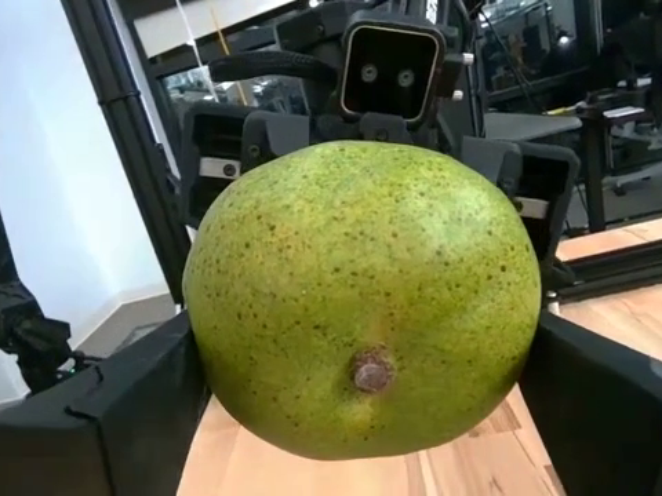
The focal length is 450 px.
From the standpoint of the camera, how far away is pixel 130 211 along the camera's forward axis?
10.228 feet

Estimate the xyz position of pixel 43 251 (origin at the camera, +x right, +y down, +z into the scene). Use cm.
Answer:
(-180.1, 2.2, 273.6)

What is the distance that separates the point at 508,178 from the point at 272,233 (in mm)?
148

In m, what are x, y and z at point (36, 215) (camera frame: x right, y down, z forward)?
(-1.828, -0.201, 2.709)

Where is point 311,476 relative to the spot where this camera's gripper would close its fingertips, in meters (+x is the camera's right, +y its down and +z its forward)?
(-0.025, 0.172, 0.263)

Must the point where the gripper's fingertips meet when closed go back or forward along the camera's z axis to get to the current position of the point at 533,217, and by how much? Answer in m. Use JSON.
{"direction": "forward", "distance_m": 0.085}

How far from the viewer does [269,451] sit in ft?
1.353

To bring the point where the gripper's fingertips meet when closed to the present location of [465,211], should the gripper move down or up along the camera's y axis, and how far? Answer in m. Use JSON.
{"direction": "up", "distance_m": 0.025}

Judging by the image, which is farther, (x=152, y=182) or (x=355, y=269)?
(x=152, y=182)

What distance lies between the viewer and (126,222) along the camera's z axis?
3.135m

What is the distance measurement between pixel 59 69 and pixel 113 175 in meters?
0.718

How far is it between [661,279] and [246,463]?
48.8 centimetres

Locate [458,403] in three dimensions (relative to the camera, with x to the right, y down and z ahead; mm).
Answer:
(24, 29, 85)

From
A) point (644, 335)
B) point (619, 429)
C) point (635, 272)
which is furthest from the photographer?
point (635, 272)

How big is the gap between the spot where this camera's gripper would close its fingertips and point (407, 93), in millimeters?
110

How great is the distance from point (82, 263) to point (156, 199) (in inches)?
116.63

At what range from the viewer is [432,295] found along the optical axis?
78 mm

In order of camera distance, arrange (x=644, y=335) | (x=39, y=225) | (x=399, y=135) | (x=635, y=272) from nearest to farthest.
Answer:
(x=399, y=135)
(x=644, y=335)
(x=635, y=272)
(x=39, y=225)

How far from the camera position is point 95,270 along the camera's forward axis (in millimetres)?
3157

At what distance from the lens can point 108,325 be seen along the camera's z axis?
3183mm

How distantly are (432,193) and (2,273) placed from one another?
2.201 ft

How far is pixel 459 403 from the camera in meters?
0.085

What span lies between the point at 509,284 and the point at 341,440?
0.043 metres

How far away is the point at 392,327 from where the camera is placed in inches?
3.10

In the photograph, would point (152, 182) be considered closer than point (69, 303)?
Yes

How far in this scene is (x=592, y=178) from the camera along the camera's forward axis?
95.56 inches
